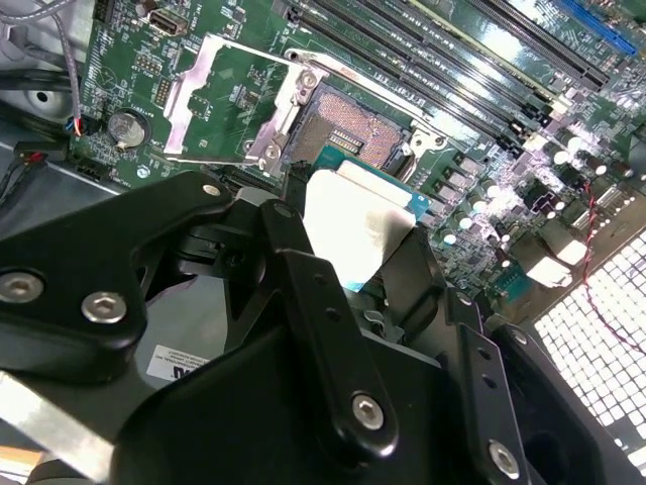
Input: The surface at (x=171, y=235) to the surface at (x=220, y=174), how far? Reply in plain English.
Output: The distance is about 6.2 inches.
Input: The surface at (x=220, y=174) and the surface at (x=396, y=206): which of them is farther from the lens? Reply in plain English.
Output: The surface at (x=220, y=174) is further away.
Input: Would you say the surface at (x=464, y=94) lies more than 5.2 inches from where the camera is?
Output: yes
